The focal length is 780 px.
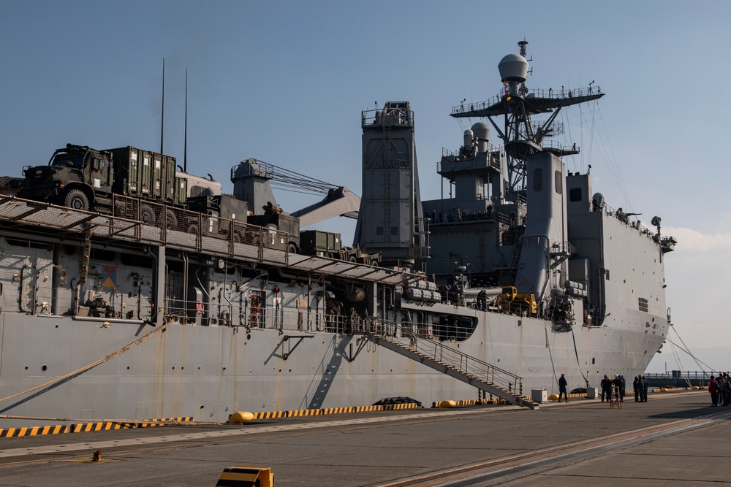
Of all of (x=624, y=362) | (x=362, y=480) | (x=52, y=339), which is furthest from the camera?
(x=624, y=362)

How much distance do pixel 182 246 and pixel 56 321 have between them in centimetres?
468

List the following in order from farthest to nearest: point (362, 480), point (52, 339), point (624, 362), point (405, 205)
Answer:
point (624, 362) → point (405, 205) → point (52, 339) → point (362, 480)

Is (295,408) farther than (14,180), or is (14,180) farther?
(295,408)

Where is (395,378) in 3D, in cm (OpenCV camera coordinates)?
(113, 515, 2989)

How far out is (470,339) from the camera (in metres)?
34.3

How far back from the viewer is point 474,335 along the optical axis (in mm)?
34594

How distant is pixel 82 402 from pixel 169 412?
267 centimetres

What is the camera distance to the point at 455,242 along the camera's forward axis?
146 feet

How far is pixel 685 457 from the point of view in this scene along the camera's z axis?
42.3ft

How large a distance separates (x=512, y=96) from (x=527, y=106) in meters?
1.91

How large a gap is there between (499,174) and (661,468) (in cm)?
3892

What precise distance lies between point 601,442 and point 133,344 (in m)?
11.6

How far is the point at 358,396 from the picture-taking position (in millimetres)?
28109

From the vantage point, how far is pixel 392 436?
17.2m

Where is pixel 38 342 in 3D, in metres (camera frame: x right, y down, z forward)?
(-7.54, 2.27, 18.08)

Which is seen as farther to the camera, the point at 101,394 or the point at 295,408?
the point at 295,408

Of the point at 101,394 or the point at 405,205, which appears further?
the point at 405,205

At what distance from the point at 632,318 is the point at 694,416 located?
25294 mm

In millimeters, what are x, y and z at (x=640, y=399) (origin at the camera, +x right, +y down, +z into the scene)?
(11953, 6762, 34062)

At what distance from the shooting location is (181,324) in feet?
70.5

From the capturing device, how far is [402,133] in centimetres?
3575

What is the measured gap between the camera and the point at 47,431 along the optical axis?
58.0 feet
